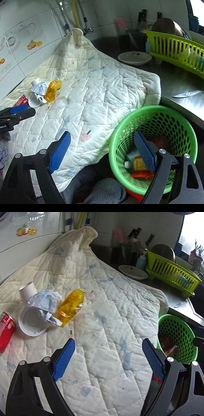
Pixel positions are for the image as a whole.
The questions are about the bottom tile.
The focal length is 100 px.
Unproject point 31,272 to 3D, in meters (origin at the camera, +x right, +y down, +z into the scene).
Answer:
(-0.285, -0.162, 0.285)

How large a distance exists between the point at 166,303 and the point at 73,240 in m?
0.490

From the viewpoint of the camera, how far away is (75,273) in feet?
1.337

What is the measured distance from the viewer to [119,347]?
0.722 ft

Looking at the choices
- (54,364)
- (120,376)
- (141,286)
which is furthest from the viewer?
(141,286)

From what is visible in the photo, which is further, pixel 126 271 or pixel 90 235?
pixel 126 271

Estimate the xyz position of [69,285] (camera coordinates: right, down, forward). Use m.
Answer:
(-0.134, -0.116, 0.371)

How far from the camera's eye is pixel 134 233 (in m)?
0.570

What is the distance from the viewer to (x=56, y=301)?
0.726 feet

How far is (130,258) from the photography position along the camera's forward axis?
656 millimetres

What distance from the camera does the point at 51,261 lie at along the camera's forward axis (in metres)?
0.323

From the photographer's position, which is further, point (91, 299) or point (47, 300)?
point (91, 299)

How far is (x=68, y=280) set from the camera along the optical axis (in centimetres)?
38.4

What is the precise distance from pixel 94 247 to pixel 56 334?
2.182ft

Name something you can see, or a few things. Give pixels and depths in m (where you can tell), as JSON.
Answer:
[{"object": "yellow bag", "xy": [71, 307], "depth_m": 0.233}, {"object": "paper cup", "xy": [27, 290], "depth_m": 0.200}, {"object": "white lid", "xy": [32, 323], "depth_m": 0.213}, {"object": "red can", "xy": [2, 332]}]

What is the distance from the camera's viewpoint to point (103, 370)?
0.180 meters

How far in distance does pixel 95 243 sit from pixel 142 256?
14.08 inches

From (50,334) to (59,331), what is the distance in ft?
0.089
